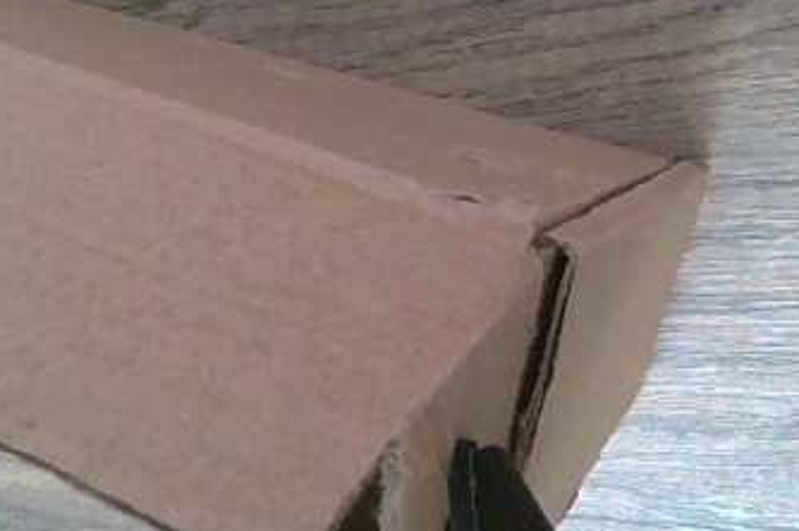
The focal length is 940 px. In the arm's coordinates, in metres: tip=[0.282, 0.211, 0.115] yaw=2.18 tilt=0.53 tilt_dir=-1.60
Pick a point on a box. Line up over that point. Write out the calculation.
Box: pixel (228, 283)
Where the gripper would land: (635, 299)
Gap right in the picture: about -0.016 m
Gap up in the picture: about 0.024 m
Picture right, in the arm's axes = (cos(yaw), sin(yaw)) = (cos(2.18), sin(2.18)) = (-0.572, 0.820)
Picture up, in the arm's axes = (-sin(yaw), cos(yaw)) = (-0.820, -0.572)
Move = gap right * picture right + gap up * picture up = -0.016 * (-0.572, 0.820) + 0.024 * (-0.820, -0.572) = (-0.011, -0.027) m
New position = tip + move = (0.282, 0.211) + (-0.011, -0.027) = (0.271, 0.184) m
Length of the move = sqrt((-0.011)^2 + (-0.027)^2) = 0.029 m
Lined up to begin with (within 0.02 m)? 0.029 >= 0.02, so no
